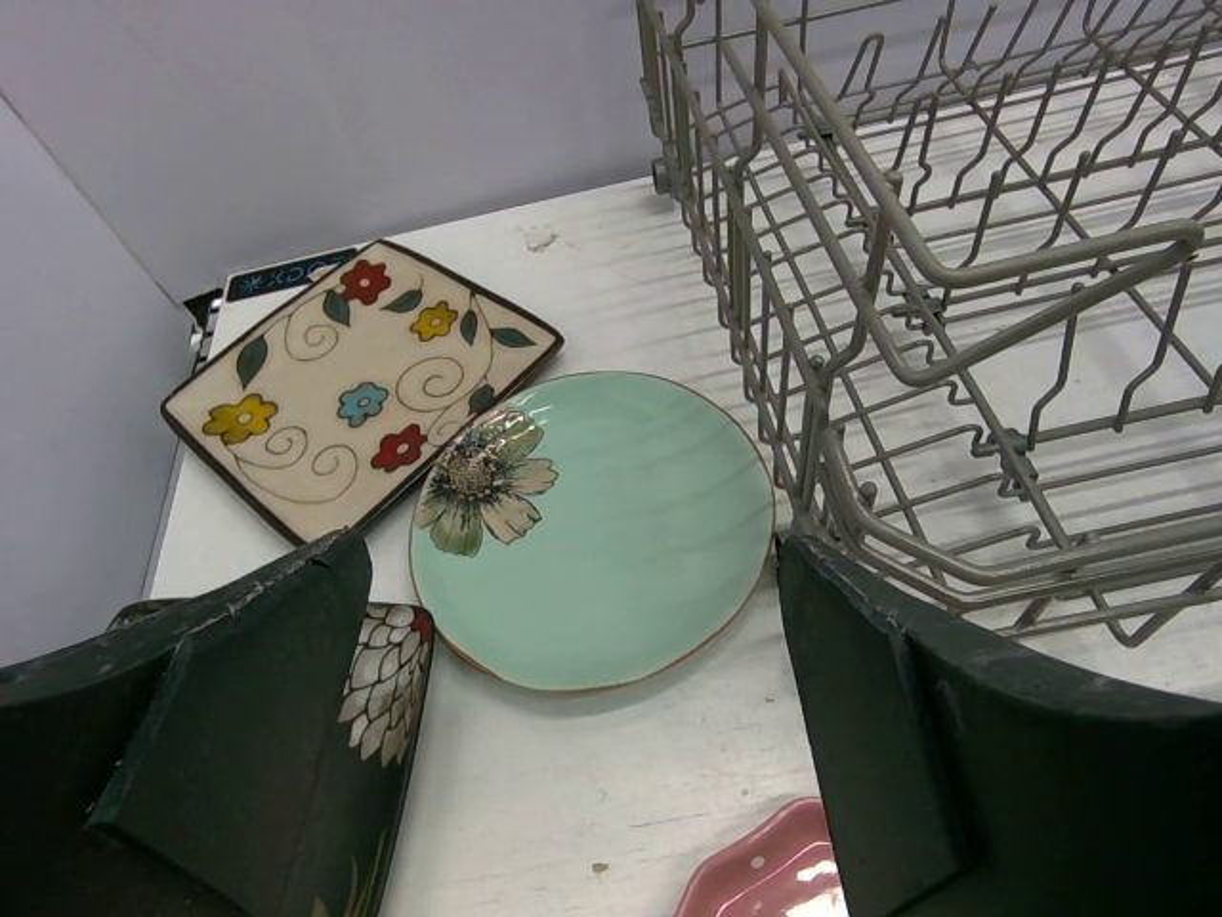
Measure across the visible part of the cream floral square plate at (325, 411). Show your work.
Actual size ≈ 21.5 cm
Opposite edges: (235, 489), (466, 281)
Apparent size = √((466 - 235)² + (489 - 281)²) = 311 px
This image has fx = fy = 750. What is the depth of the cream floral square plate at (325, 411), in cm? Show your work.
Depth = focal length · actual size / apparent size = 750 · 21.5 / 311 = 51.8 cm
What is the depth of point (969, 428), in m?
0.405
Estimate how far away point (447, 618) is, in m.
0.391
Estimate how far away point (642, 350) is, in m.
0.493
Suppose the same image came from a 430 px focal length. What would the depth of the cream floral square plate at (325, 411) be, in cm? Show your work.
Depth = focal length · actual size / apparent size = 430 · 21.5 / 311 = 29.7 cm
